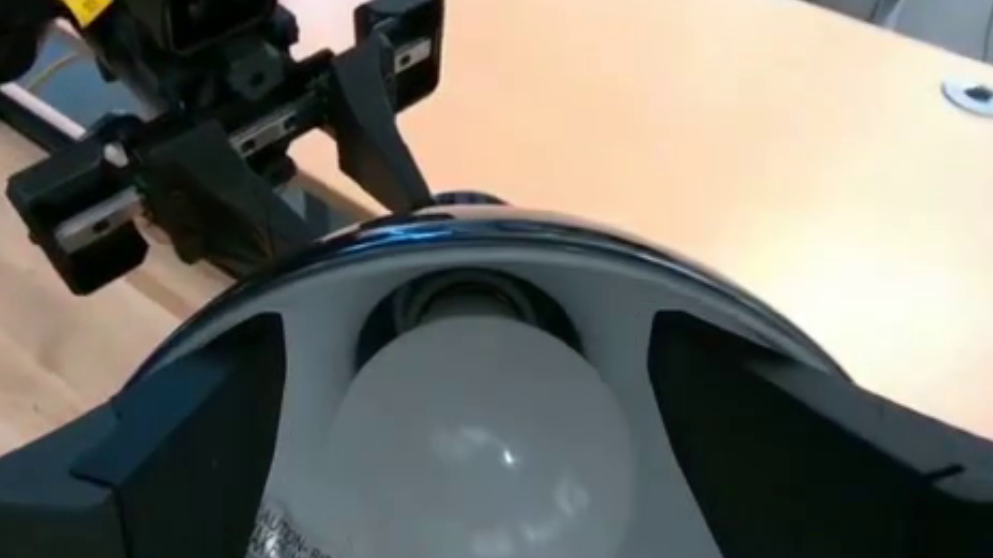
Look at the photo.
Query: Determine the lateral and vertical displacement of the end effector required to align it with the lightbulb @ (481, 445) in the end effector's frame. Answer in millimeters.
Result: Right 3 mm / down 29 mm
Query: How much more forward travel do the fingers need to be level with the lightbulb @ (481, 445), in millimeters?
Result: About 10 mm
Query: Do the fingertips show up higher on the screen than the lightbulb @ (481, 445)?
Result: Yes
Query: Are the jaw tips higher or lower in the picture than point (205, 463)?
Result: Higher
